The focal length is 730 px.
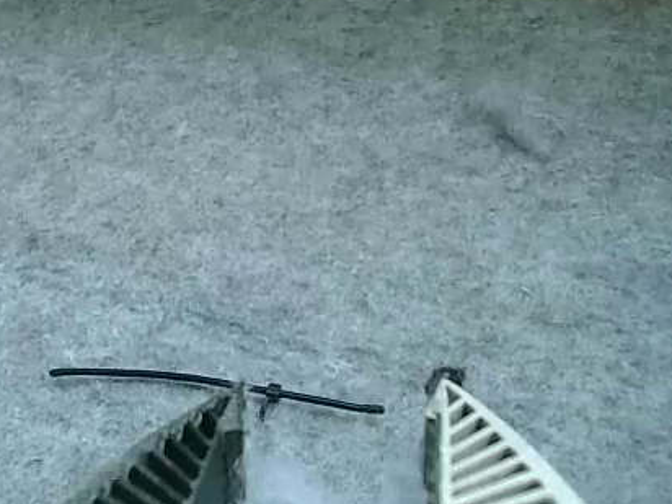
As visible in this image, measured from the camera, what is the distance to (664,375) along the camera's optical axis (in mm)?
226

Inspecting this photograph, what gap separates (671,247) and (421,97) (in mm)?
106

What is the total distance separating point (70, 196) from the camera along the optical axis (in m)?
0.28

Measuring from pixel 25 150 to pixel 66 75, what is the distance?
4.4 centimetres

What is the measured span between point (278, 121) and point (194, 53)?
58 millimetres

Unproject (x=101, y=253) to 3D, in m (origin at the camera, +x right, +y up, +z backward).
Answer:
(-0.086, 0.000, -0.264)

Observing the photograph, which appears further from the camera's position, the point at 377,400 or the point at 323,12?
the point at 323,12

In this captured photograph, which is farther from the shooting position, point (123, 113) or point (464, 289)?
point (123, 113)

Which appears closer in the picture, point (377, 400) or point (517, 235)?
point (377, 400)

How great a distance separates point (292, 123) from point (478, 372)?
0.13m

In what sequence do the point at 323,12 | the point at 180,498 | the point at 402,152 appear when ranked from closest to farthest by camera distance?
the point at 180,498 → the point at 402,152 → the point at 323,12

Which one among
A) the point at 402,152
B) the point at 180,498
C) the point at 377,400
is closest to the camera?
the point at 180,498

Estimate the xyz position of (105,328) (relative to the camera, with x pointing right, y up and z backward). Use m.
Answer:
(-0.079, -0.026, -0.246)

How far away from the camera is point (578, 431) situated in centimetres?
21.8

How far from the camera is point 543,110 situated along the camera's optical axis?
0.950 feet

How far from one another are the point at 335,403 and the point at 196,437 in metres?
0.10

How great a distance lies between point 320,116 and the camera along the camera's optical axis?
0.30m

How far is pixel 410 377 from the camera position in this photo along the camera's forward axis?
0.23m

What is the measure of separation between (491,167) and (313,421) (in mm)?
116

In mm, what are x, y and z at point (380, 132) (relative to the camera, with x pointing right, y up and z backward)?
(17, 45, -289)

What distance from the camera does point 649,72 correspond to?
0.30m

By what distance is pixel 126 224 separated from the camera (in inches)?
10.68

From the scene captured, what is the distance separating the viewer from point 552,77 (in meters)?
0.30
